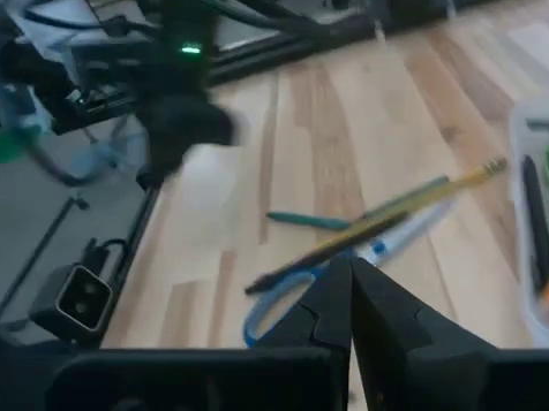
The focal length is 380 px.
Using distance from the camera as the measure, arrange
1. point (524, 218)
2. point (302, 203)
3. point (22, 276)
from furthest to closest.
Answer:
point (22, 276) > point (302, 203) > point (524, 218)

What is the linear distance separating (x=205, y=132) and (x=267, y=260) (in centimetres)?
11.6

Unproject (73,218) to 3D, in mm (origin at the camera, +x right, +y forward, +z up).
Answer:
(-1114, 2202, -71)

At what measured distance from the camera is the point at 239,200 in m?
0.39

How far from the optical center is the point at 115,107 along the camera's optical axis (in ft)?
2.30

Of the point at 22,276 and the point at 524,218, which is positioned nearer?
the point at 524,218

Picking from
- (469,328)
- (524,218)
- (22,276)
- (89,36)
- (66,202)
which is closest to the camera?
(469,328)

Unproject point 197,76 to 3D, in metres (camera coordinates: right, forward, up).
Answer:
(-0.064, 0.327, 0.110)

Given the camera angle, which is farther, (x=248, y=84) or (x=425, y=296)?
(x=248, y=84)

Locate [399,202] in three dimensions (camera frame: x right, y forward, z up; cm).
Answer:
(10.8, 31.2, 0.3)

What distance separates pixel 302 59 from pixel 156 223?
36.1cm

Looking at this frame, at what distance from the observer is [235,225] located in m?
0.37

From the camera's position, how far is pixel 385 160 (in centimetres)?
35.8

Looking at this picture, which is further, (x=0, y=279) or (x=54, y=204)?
(x=54, y=204)

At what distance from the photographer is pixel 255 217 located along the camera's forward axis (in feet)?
1.20

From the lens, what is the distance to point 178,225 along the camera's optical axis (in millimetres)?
400

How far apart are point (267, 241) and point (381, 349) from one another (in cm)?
26.9

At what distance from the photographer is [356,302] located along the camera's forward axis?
83mm

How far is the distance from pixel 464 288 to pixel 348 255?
0.09 m

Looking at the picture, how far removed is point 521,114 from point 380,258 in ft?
0.57

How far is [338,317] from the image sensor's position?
0.224ft

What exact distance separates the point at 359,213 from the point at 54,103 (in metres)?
0.61

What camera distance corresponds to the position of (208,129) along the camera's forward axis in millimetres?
285
